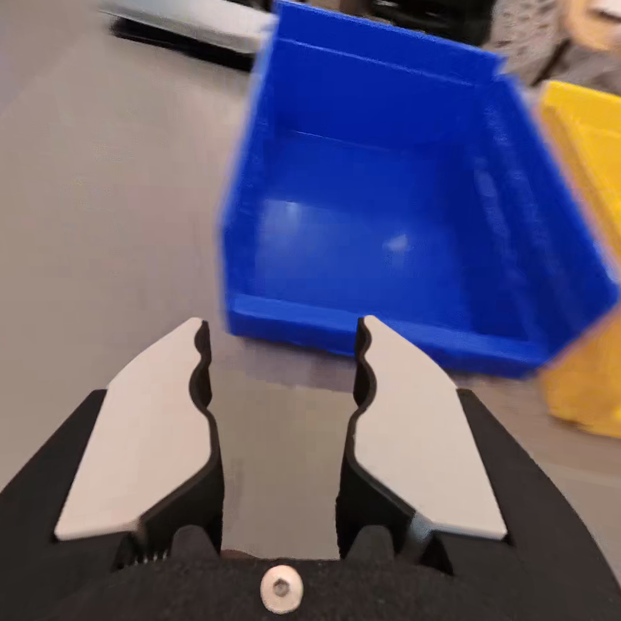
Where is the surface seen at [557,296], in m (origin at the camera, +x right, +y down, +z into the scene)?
(0.151, -0.007, 0.229)

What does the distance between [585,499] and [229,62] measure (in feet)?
1.861

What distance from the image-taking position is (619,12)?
0.375 meters

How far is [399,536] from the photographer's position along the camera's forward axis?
0.063m

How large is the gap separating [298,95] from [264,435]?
1.106 ft

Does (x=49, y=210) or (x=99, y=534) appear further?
(x=49, y=210)

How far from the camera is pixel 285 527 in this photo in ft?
0.603

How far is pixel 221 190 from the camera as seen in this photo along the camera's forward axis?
33.1cm

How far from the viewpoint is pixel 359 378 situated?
104 millimetres

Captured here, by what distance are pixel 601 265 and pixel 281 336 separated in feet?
0.599

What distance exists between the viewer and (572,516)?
0.062 metres

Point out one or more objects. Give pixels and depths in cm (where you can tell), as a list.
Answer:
- blue box [389, 199]: 37.4 cm
- flat grey slab [185, 22]: 43.8 cm
- yellow box [615, 244]

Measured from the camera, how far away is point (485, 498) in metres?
0.064

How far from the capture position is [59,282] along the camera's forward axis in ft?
0.791

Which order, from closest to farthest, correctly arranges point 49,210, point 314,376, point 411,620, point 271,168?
point 411,620
point 314,376
point 49,210
point 271,168

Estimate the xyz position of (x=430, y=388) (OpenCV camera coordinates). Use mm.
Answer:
(31, 21, 92)

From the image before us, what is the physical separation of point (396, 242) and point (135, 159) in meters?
0.254
